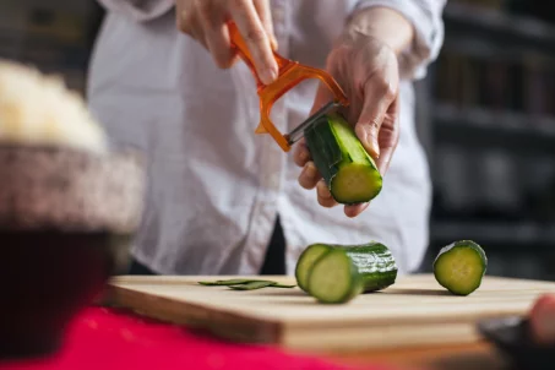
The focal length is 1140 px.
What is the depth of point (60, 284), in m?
0.59
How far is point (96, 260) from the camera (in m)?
0.60
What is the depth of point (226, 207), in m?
1.04
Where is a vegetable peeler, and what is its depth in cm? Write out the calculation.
Position in the image: (282, 86)
Edge pixels: (228, 22), (315, 121)
Span in the image = sqrt((315 - 228)^2 + (121 - 22)^2) = 132 px
Physical span ≈ 10.5 cm
Depth = focal length * physical span / span in the image = 1140 * 10.5 / 132 = 90.7 cm
